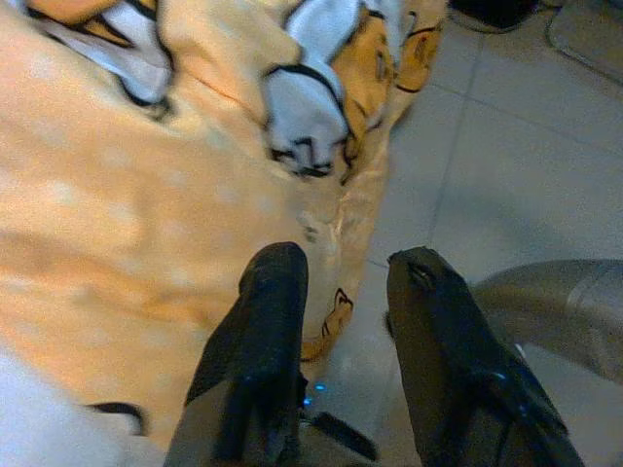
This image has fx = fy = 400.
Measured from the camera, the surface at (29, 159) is 17.3 centimeters away.
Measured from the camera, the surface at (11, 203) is 17.3 centimeters away.
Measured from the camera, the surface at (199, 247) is 21.5 centimeters away.
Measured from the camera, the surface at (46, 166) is 17.5 centimeters away.
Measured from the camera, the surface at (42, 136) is 17.1 centimeters away.
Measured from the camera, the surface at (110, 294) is 19.6 centimeters away.
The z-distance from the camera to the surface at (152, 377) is 21.0 centimeters.
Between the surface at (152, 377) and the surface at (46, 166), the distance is 11.6 centimeters.
